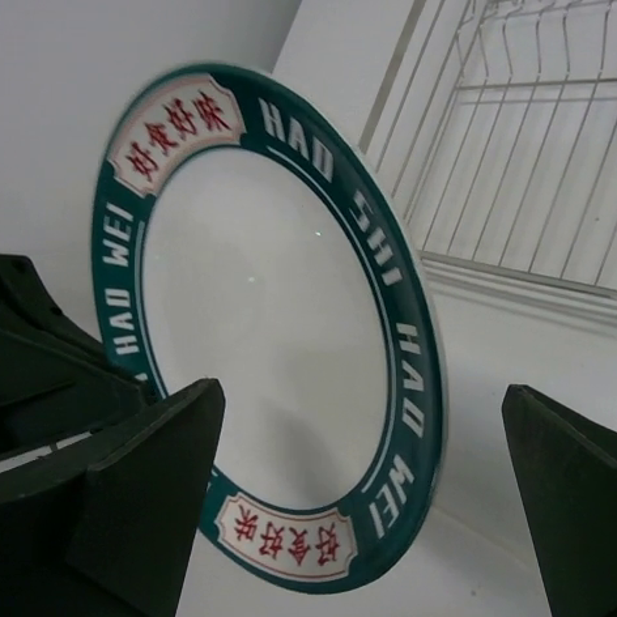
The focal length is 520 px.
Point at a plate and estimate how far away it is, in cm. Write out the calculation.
Pixel: (256, 267)
Edge pixels: (149, 86), (397, 561)
Apparent size = √((397 - 149)² + (561 - 86)²) = 536 px
True size ≈ 17.0 cm
Distance = focal length × true size / apparent size = 520 × 17.0 / 536 = 16.5 cm
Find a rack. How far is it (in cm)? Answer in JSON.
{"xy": [537, 157], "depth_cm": 50.6}
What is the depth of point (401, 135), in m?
0.629
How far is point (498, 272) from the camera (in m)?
0.474
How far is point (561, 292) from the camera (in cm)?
45.4
